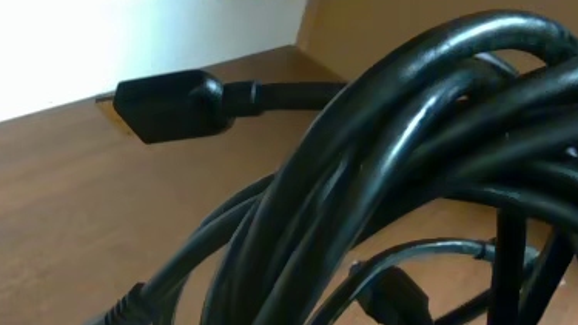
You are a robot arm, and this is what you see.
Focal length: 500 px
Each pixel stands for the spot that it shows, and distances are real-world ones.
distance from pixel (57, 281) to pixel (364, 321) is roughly 31.7 centimetres
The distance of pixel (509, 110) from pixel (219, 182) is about 57.7 centimetres.
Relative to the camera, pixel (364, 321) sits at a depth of 53.2 centimetres.
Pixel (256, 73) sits 89.4 centimetres from the camera.
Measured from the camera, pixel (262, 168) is 68.7 centimetres away.
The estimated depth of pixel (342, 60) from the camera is 96.9 centimetres.
